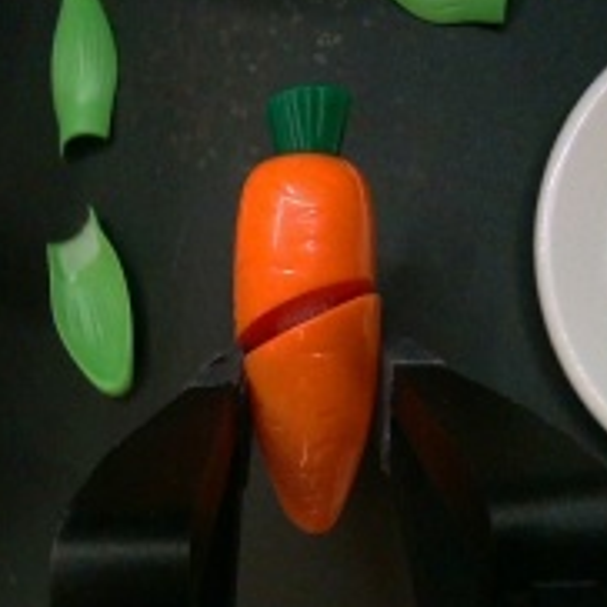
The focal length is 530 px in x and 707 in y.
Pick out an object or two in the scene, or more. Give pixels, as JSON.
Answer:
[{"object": "orange toy carrot", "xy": [311, 321]}]

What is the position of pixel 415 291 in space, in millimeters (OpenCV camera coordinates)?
(38, -3, 181)

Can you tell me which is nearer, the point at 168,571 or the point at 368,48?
the point at 168,571

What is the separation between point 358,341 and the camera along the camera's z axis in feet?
0.382

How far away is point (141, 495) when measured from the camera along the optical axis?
0.250 ft

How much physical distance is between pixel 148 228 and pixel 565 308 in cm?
15.4

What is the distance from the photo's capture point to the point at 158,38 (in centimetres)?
22.0

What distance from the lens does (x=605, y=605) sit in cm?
7.2

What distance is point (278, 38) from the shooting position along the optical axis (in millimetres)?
204

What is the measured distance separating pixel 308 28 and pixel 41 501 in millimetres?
182

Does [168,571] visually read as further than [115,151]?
No

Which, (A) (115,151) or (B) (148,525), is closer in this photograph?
(B) (148,525)

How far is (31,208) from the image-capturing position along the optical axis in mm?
232

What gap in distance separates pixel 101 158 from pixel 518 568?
0.672ft

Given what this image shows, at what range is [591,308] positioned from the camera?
15.8 cm

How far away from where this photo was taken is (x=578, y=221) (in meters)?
0.160

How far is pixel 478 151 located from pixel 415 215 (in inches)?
1.03

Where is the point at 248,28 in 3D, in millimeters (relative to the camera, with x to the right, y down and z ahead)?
(-22, -83, 208)
